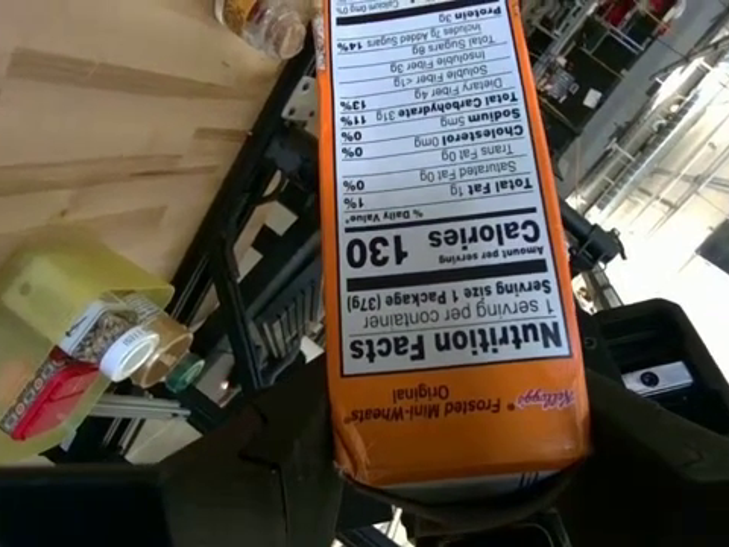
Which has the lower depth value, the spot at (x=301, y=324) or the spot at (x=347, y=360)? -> the spot at (x=347, y=360)
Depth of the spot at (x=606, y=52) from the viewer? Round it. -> 417 cm
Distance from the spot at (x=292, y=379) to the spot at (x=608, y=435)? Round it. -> 5 cm
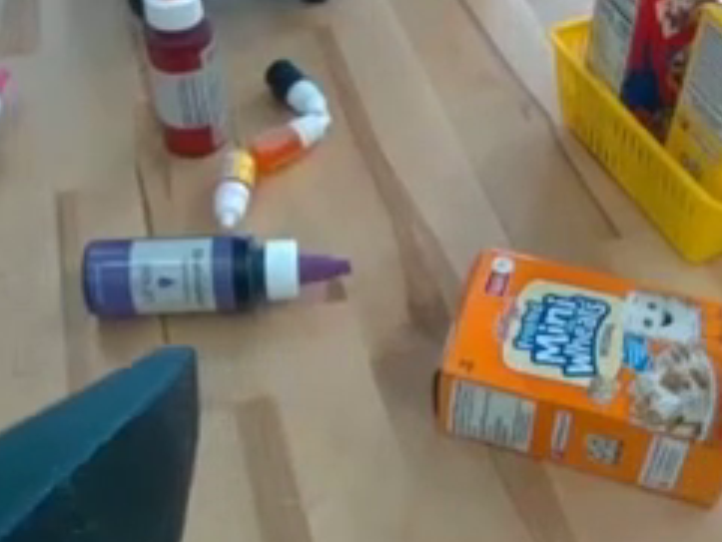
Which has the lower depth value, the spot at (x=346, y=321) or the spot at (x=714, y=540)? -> the spot at (x=714, y=540)
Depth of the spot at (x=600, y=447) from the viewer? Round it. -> 39 cm
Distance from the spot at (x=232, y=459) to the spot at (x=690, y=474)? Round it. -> 19 cm
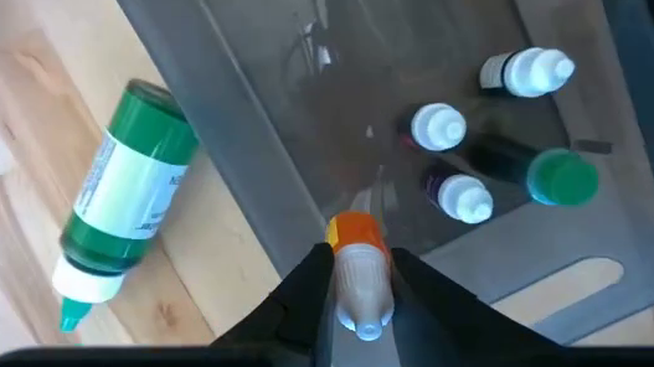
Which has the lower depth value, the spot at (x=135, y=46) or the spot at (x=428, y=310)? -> the spot at (x=428, y=310)
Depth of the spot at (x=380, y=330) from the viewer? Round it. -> 9 cm
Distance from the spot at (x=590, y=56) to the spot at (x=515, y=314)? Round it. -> 14 cm
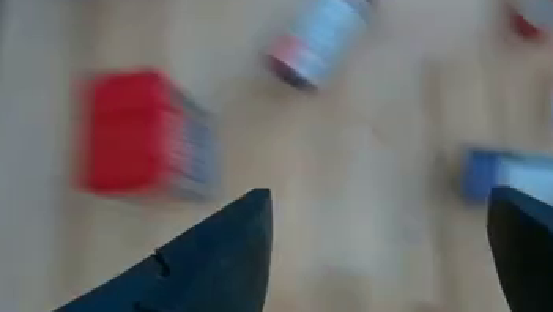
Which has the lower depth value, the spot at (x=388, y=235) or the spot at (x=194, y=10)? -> the spot at (x=388, y=235)
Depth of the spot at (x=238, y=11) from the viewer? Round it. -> 37 cm
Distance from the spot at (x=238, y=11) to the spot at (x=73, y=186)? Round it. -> 16 cm
